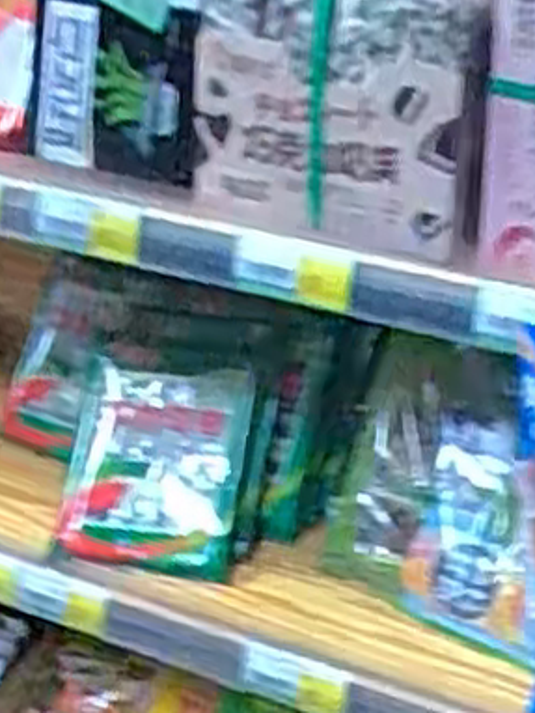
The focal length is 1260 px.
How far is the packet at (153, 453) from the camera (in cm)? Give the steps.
Endpoints: (173, 371), (142, 568)
True span ~ 14.3 cm
Span in pixels = sqrt((173 - 142)**2 + (568 - 371)**2) = 199 px
Distance = focal length * true span / span in pixels = 1260 * 14.3 / 199 = 90.5 cm
